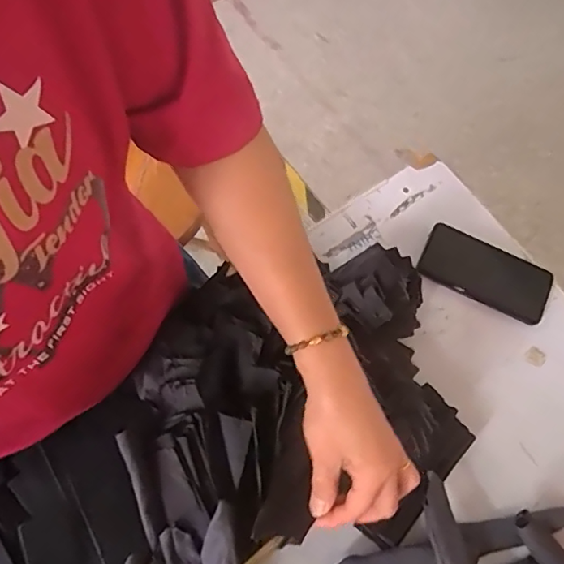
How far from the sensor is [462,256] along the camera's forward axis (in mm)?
693

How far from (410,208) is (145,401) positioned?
0.42 metres

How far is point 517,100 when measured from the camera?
5.726ft

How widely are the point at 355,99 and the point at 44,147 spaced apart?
5.385 feet

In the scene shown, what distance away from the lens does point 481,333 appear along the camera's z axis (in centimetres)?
67.3

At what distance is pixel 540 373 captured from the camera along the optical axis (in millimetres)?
656

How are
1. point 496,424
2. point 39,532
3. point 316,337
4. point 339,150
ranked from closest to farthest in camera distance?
1. point 316,337
2. point 39,532
3. point 496,424
4. point 339,150

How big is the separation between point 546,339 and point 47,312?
0.58m

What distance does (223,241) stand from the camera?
41.1 centimetres

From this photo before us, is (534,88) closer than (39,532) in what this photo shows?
No

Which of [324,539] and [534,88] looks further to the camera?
[534,88]

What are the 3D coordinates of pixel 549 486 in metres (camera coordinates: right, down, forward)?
(0.306, 0.234, 0.606)

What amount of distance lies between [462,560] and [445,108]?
59.77 inches

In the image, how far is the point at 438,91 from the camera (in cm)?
177.9

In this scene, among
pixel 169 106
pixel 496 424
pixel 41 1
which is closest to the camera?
pixel 41 1

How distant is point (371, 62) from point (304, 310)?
1645mm

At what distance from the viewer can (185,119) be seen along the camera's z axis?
33.5 centimetres

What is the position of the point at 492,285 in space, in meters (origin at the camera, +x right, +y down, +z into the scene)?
(0.271, 0.004, 0.682)

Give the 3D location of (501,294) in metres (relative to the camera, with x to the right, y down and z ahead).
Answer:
(0.280, 0.016, 0.679)

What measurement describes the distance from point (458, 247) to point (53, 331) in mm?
519

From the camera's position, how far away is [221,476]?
0.54m

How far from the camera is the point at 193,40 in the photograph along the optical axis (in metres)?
0.32

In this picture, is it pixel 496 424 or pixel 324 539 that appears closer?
pixel 324 539
